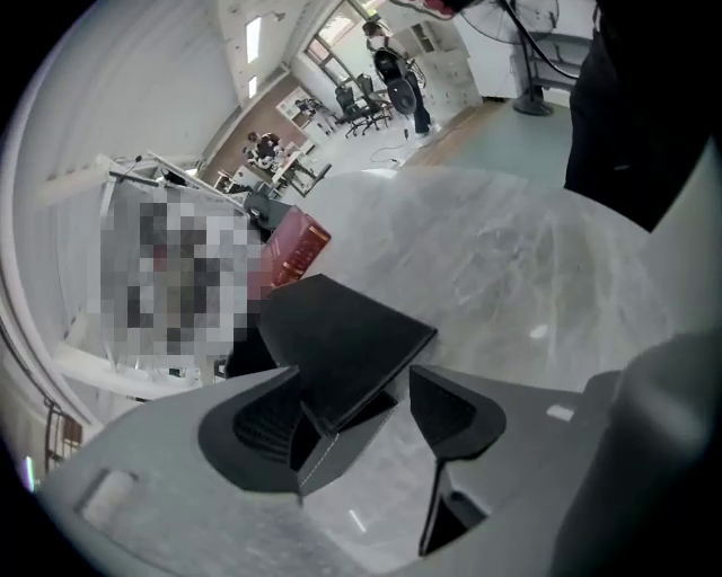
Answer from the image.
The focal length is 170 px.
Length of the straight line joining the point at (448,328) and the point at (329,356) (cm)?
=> 11.1 cm
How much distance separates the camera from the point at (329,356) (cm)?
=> 12.8 cm
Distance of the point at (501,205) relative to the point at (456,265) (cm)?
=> 8.9 cm
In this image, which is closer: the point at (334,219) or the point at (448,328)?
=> The point at (448,328)
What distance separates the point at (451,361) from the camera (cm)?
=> 13.7 cm
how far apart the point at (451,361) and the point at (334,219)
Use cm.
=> 30.8 cm
